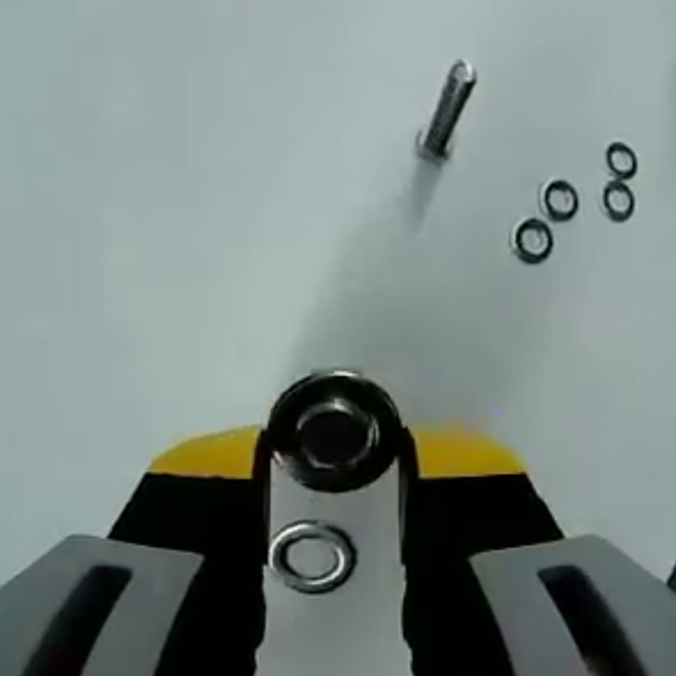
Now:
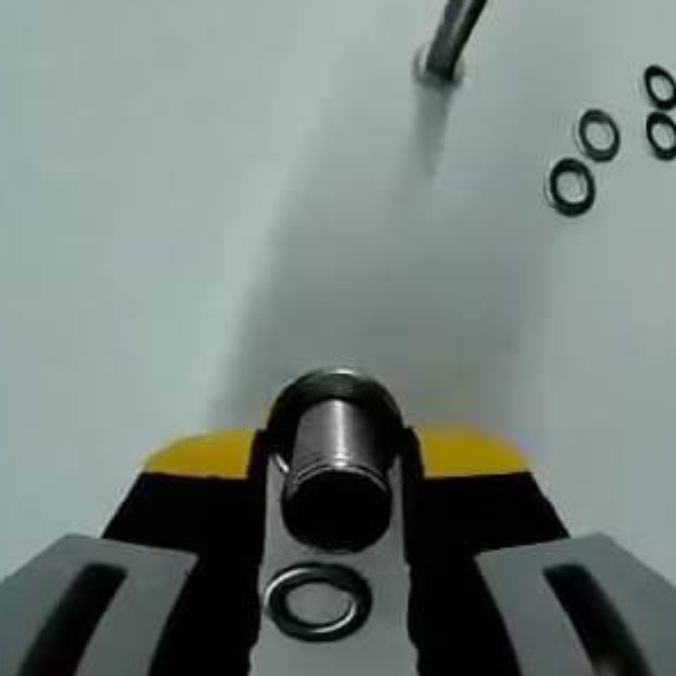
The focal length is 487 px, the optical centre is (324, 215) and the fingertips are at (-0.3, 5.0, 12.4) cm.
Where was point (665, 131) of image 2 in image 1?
[621, 197]
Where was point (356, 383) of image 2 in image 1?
[355, 383]
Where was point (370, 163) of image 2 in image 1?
[374, 216]
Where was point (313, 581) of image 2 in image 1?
[310, 537]
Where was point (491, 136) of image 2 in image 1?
[470, 199]
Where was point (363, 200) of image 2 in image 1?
[367, 244]
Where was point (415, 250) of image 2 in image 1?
[404, 284]
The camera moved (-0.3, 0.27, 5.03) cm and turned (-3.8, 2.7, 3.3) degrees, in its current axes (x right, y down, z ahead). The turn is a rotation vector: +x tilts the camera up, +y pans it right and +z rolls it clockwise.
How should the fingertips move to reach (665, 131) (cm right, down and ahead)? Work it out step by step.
Same point in image 1: (621, 197)
Lens distortion: too large to triangulate
Depth ~ 15.3 cm
Right of the camera ~ 13.3 cm
Down from the camera ~ -3.3 cm
From the fingertips = (right, down, depth) - fingertips = (13.3, -3.3, 15.3) - (-0.3, 5.0, 12.4) = (13.6, -8.3, 2.9) cm
Is that point where the fingertips would close? no
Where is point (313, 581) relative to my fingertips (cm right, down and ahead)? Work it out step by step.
Same point in image 1: (310, 537)
Lens distortion: too large to triangulate
Depth ~ 12.6 cm
Right of the camera ~ -0.4 cm
Down from the camera ~ 12.0 cm
From the fingertips = (right, down, depth) - fingertips = (-0.4, 12.0, 12.6) - (-0.3, 5.0, 12.4) = (-0.1, 7.0, 0.2) cm
Is that point where the fingertips would close? no
